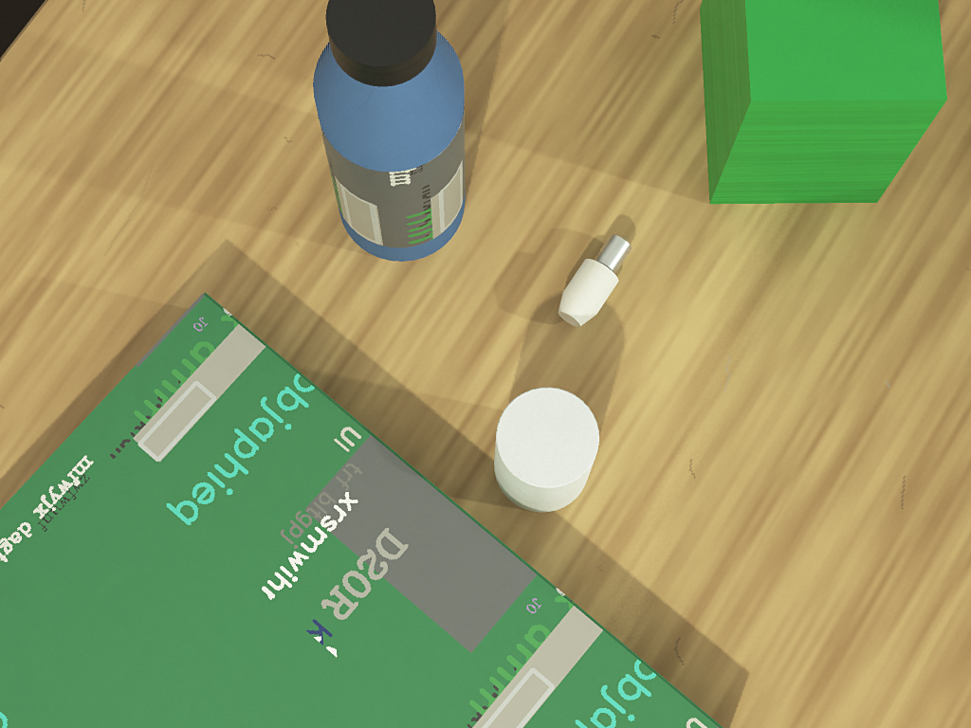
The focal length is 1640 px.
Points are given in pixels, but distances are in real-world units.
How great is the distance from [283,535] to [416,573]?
0.147ft

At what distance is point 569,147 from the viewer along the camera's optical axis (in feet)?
1.934

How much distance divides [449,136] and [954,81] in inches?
8.36

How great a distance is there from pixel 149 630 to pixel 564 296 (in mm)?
178

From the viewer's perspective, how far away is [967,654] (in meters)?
0.544

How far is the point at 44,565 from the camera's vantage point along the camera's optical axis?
1.710 ft

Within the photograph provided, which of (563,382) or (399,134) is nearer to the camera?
(399,134)

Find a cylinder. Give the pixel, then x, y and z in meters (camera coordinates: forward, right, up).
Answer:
[545, 448], at (0.515, 0.019, -0.027)

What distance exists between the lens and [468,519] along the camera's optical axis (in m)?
0.526

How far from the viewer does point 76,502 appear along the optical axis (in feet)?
1.728

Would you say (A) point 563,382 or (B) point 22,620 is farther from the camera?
(A) point 563,382

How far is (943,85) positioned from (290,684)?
0.897ft

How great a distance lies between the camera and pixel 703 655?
0.543m

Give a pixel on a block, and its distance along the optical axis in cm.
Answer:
(816, 96), 49.9 cm

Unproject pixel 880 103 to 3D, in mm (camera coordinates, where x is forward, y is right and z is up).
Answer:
(502, 121, 80)

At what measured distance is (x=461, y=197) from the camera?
1.834 ft

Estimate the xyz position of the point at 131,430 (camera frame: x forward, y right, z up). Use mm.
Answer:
(533, -115, -22)

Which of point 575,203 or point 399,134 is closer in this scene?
point 399,134

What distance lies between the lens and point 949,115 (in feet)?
1.949
